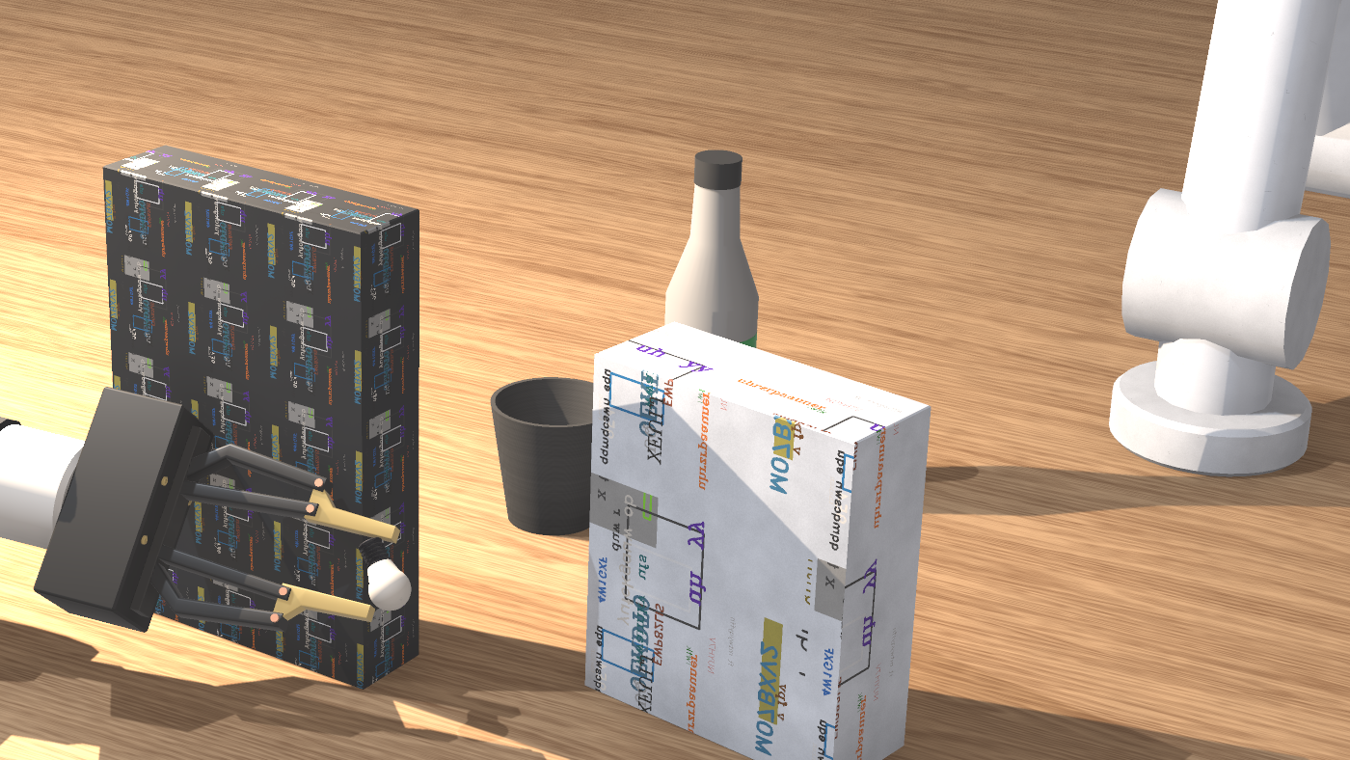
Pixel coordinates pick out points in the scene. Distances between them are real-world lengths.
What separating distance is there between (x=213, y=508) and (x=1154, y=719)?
0.548 metres

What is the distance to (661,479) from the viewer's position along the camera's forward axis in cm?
144.0

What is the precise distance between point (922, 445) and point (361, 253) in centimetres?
31.2

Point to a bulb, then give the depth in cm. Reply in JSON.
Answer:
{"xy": [384, 577], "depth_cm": 143.0}

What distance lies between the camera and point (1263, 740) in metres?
1.496

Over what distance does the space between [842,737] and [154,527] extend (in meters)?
0.390

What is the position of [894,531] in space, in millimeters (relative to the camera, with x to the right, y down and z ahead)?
(115, 80, 1402)

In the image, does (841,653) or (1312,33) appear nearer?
(841,653)

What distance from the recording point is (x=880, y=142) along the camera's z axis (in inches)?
99.13

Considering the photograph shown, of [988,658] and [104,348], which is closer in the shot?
[988,658]

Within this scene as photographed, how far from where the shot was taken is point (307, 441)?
1473 millimetres

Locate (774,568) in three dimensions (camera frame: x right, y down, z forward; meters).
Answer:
(0.052, 0.099, 1.405)

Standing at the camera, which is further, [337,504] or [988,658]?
[988,658]

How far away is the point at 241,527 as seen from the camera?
152.2 cm

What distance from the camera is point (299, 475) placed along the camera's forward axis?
4.787ft

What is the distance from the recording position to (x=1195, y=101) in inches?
105.76

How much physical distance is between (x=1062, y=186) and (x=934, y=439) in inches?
23.91

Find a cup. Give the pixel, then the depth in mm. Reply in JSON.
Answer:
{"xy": [545, 452], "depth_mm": 1672}

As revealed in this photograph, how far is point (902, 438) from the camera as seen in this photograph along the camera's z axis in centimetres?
138.2
